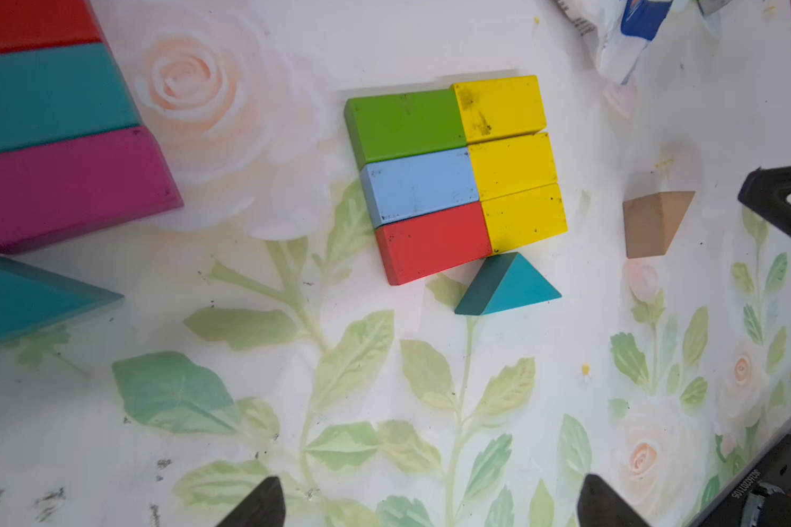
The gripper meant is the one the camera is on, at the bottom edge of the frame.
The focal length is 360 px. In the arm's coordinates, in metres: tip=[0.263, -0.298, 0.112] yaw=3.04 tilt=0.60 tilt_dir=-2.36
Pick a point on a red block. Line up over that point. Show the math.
Red block: at (432, 242)
Going straight down, the gripper lands at: (358, 394)
Offset right in the image ≈ 0.037 m
Offset up in the image ≈ 0.076 m
Image right, in the arm's axes = (cos(yaw), sin(yaw)) = (cos(3.04), sin(3.04)) = (-0.995, 0.101)
Image up, in the arm's axes = (-sin(yaw), cos(yaw)) = (-0.101, -0.995)
Move = offset right * image right + offset up * image up = 0.037 * (-0.995, 0.101) + 0.076 * (-0.101, -0.995) = (-0.044, -0.072) m
Goal = tip + move = (0.263, -0.298) + (-0.044, -0.072) = (0.219, -0.370) m
Distance to move = sqrt((-0.044)^2 + (-0.072)^2) = 0.084 m
Lined up already (within 0.02 m)? 0.084 >= 0.02, so no
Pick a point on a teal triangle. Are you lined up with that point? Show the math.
Teal triangle: at (507, 290)
Going straight down, the gripper lands at: (358, 394)
Offset right in the image ≈ 0.076 m
Offset up in the image ≈ 0.051 m
Image right, in the arm's axes = (cos(yaw), sin(yaw)) = (cos(3.04), sin(3.04)) = (-0.995, 0.101)
Image up, in the arm's axes = (-sin(yaw), cos(yaw)) = (-0.101, -0.995)
Move = offset right * image right + offset up * image up = 0.076 * (-0.995, 0.101) + 0.051 * (-0.101, -0.995) = (-0.081, -0.043) m
Goal = tip + move = (0.263, -0.298) + (-0.081, -0.043) = (0.182, -0.341) m
Distance to move = sqrt((-0.081)^2 + (-0.043)^2) = 0.092 m
Lined up (within 0.02 m)? 0.092 >= 0.02, so no
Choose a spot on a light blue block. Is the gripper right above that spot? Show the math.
Light blue block: at (421, 181)
Going straight down, the gripper lands at: (358, 394)
Offset right in the image ≈ 0.031 m
Offset up in the image ≈ 0.106 m
Image right, in the arm's axes = (cos(yaw), sin(yaw)) = (cos(3.04), sin(3.04)) = (-0.995, 0.101)
Image up, in the arm's axes = (-sin(yaw), cos(yaw)) = (-0.101, -0.995)
Move = offset right * image right + offset up * image up = 0.031 * (-0.995, 0.101) + 0.106 * (-0.101, -0.995) = (-0.042, -0.102) m
Goal = tip + move = (0.263, -0.298) + (-0.042, -0.102) = (0.221, -0.400) m
Distance to move = sqrt((-0.042)^2 + (-0.102)^2) = 0.110 m
Lined up (within 0.02 m)? 0.110 >= 0.02, so no
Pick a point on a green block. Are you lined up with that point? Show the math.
Green block: at (407, 123)
Going straight down, the gripper lands at: (358, 394)
Offset right in the image ≈ 0.024 m
Offset up in the image ≈ 0.133 m
Image right, in the arm's axes = (cos(yaw), sin(yaw)) = (cos(3.04), sin(3.04)) = (-0.995, 0.101)
Image up, in the arm's axes = (-sin(yaw), cos(yaw)) = (-0.101, -0.995)
Move = offset right * image right + offset up * image up = 0.024 * (-0.995, 0.101) + 0.133 * (-0.101, -0.995) = (-0.037, -0.130) m
Goal = tip + move = (0.263, -0.298) + (-0.037, -0.130) = (0.226, -0.428) m
Distance to move = sqrt((-0.037)^2 + (-0.130)^2) = 0.135 m
Lined up (within 0.02 m)? 0.135 >= 0.02, so no
